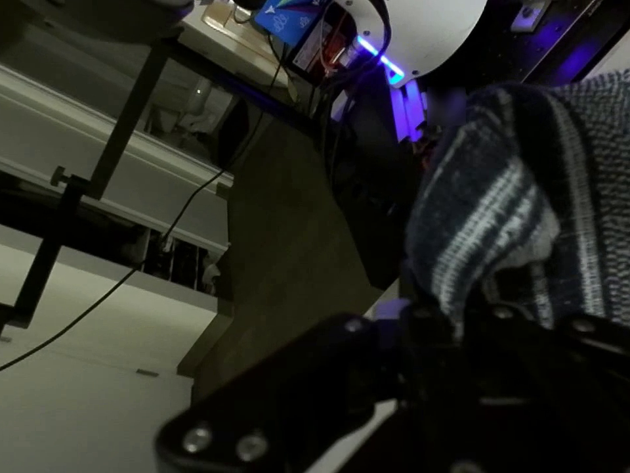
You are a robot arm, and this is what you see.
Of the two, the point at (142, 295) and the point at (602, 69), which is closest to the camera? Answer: the point at (602, 69)
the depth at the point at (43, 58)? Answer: about 16.1 ft
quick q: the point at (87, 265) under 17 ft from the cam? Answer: yes
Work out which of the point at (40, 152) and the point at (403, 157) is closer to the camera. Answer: the point at (403, 157)
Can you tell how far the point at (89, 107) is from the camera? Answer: about 15.8 ft
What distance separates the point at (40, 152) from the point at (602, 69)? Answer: about 15.1 ft
